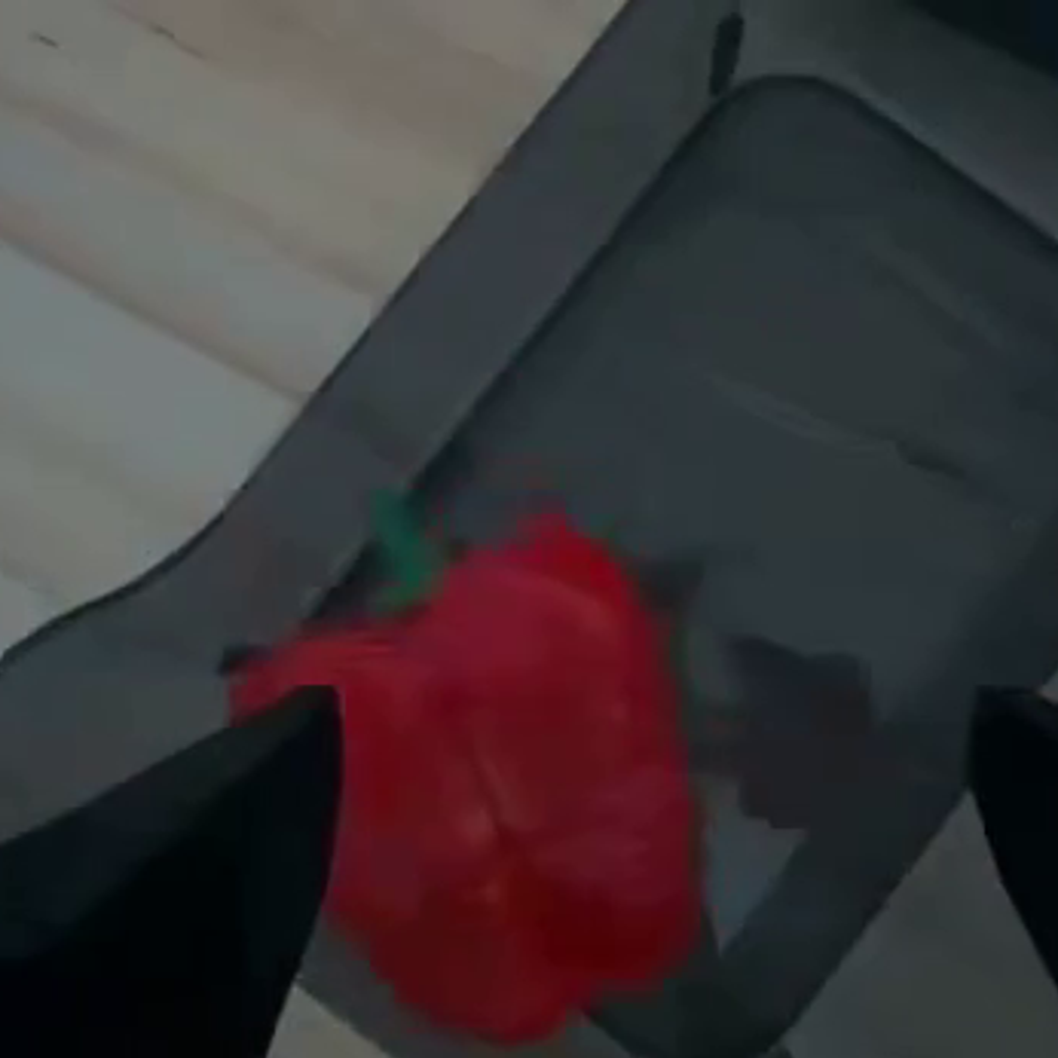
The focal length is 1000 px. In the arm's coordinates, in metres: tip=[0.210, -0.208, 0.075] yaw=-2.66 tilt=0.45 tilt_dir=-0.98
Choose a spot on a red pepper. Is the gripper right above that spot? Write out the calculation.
Red pepper: at (490, 778)
Spot straight below the gripper: (662, 715)
Error right in the picture ≈ -0.021 m
Error up in the picture ≈ -0.008 m
Picture right, in the arm's axes = (cos(yaw), sin(yaw)) = (cos(-2.66), sin(-2.66)) = (-0.886, -0.463)
Picture up, in the arm's axes = (-sin(yaw), cos(yaw)) = (0.463, -0.886)
Move = error right × picture right + error up × picture up = -0.021 × (-0.886, -0.463) + (-0.008) × (0.463, -0.886) = (0.015, 0.017) m
New position = tip + move = (0.210, -0.208) + (0.015, 0.017) = (0.225, -0.191) m
Length of the move = √(0.015² + 0.017²) = 0.023 m
Lined up (within 0.02 m)? 0.023 ≥ 0.02, so no
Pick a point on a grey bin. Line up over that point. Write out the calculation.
Grey bin: at (931, 399)
Spot straight below the gripper: (662, 715)
Error right in the picture ≈ 0.055 m
Error up in the picture ≈ 0.058 m
Picture right, in the arm's axes = (cos(yaw), sin(yaw)) = (cos(-2.66), sin(-2.66)) = (-0.886, -0.463)
Picture up, in the arm's axes = (-sin(yaw), cos(yaw)) = (0.463, -0.886)
Move = error right × picture right + error up × picture up = 0.055 × (-0.886, -0.463) + 0.058 × (0.463, -0.886) = (-0.022, -0.077) m
New position = tip + move = (0.210, -0.208) + (-0.022, -0.077) = (0.188, -0.285) m
Length of the move = √((-0.022)² + (-0.077)²) = 0.080 m
Lined up to begin with (within 0.02 m)? 0.080 ≥ 0.02, so no
